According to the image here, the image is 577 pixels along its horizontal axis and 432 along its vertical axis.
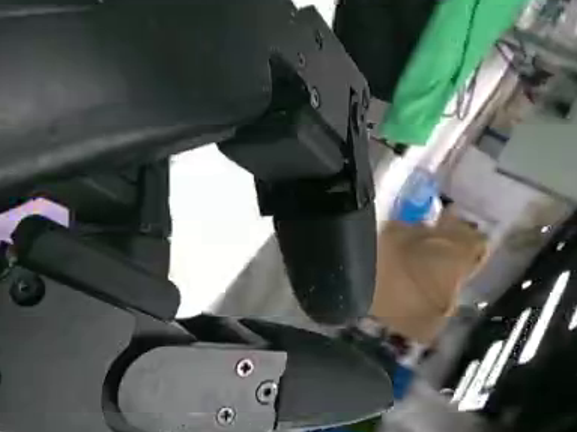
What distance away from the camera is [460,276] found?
4.182 feet

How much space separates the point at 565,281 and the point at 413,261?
152.70 inches

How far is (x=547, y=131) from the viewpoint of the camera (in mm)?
1230

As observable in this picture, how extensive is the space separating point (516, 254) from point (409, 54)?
203.23 inches

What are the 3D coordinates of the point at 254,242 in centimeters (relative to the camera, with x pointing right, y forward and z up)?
(-4.6, 80.1, -3.7)

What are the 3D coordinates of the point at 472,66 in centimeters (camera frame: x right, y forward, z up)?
(29.1, 96.2, 23.6)

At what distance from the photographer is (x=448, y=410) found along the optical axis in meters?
5.174

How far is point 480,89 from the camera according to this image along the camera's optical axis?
142.2 cm

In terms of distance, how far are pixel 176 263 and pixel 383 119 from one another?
1.446 feet

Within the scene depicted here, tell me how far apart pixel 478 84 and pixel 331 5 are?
0.852 meters

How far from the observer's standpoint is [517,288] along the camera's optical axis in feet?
18.051

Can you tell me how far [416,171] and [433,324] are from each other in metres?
0.334

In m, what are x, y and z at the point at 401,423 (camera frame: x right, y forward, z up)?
(1.030, 5.233, -1.896)

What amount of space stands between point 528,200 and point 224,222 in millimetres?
5400

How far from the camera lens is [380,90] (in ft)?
2.930

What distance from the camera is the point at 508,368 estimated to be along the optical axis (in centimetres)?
494.2

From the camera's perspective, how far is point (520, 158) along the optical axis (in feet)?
4.005

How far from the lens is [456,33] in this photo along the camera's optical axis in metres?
0.791
